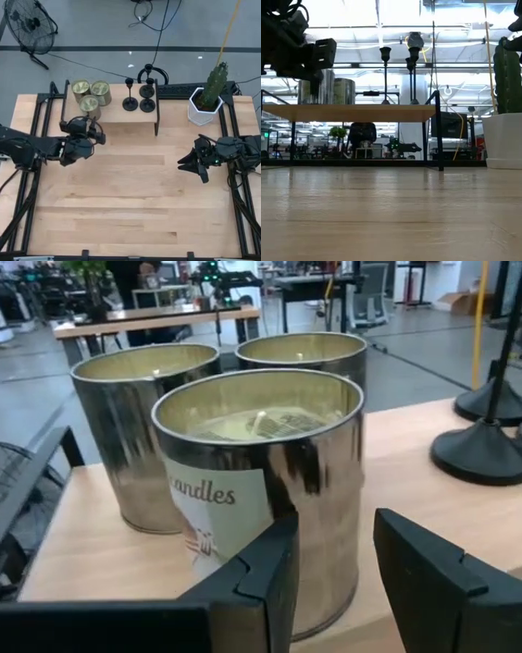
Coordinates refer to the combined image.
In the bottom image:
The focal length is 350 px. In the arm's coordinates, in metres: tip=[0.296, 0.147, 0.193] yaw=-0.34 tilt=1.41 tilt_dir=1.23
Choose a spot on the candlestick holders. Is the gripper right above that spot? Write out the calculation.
Candlestick holders: pixel (483, 441)
Going straight down, the gripper lands at: (324, 625)
Offset right in the picture ≈ 0.116 m
Offset up in the picture ≈ 0.133 m
Picture right, in the arm's axes = (cos(yaw), sin(yaw)) = (cos(-0.34), sin(-0.34)) = (0.943, -0.333)
Picture up, in the arm's axes = (-sin(yaw), cos(yaw)) = (0.333, 0.943)
Move = offset right * picture right + offset up * picture up = 0.116 * (0.943, -0.333) + 0.133 * (0.333, 0.943) = (0.154, 0.087) m
Goal = tip + move = (0.296, 0.147) + (0.154, 0.087) = (0.450, 0.234) m
Distance to move = sqrt(0.154^2 + 0.087^2) = 0.177 m
Lined up (within 0.02 m)? 0.177 >= 0.02, so no
